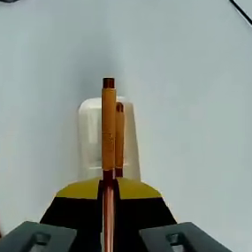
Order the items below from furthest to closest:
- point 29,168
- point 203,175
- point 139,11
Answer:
point 139,11 → point 203,175 → point 29,168

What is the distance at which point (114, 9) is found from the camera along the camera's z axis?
0.712 ft

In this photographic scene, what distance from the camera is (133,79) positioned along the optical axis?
8.05 inches

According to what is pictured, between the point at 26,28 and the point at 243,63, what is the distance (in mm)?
323

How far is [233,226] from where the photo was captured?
0.659 feet

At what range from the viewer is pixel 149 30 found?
22.0 cm

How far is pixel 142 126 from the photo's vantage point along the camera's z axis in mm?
198

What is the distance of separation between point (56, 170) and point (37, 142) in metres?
0.035

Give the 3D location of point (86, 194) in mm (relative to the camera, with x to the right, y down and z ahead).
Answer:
(-20, 36, 91)

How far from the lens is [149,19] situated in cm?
22.3

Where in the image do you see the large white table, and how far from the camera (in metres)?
[183, 40], 0.227 metres

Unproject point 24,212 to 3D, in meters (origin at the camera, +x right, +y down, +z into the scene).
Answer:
(-0.102, 0.097, 0.162)

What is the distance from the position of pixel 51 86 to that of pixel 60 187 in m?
0.109

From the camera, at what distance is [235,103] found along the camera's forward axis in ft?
0.742

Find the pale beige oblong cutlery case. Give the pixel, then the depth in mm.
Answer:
(90, 132), 184 mm

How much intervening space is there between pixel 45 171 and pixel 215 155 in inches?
7.56

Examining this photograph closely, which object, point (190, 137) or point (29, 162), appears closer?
point (29, 162)

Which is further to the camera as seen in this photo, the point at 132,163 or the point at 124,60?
the point at 124,60

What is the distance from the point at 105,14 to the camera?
0.213m
